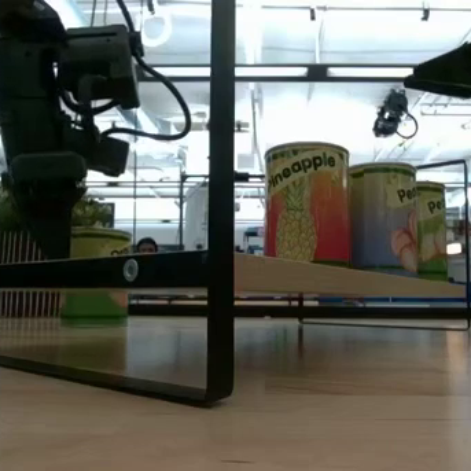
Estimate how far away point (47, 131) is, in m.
0.41
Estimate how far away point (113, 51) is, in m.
0.41
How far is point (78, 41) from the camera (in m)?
0.41
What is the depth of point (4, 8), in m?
0.40
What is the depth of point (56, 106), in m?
0.42
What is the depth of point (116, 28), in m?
0.43
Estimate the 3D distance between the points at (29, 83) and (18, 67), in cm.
1.5
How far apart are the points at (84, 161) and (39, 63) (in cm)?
12.1
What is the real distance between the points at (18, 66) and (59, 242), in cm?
16.1
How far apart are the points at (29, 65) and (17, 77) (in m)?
0.02
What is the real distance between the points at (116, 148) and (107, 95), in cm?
5.1
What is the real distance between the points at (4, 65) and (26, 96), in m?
0.03
